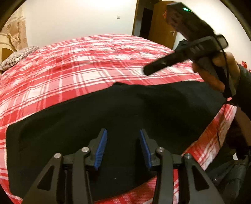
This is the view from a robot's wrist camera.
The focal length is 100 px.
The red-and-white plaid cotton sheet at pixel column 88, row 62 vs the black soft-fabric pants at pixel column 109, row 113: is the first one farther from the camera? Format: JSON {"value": true}
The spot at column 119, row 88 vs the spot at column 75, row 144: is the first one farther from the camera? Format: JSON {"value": true}
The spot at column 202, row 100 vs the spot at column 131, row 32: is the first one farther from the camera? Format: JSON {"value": false}
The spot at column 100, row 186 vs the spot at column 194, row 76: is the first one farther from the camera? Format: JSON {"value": false}
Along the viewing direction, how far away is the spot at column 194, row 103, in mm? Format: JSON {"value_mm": 208}
